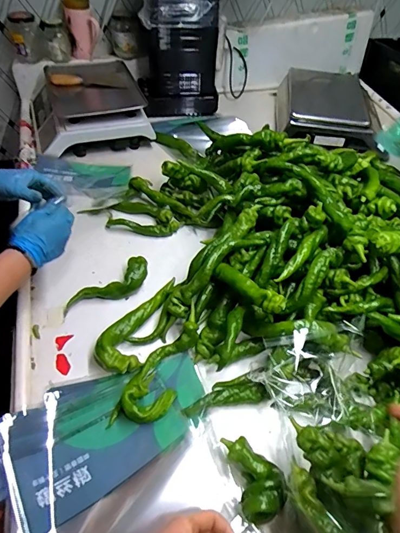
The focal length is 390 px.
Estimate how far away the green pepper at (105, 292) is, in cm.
75.0
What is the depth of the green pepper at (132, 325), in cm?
69.9
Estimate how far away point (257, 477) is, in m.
0.513
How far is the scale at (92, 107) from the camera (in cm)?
112.9
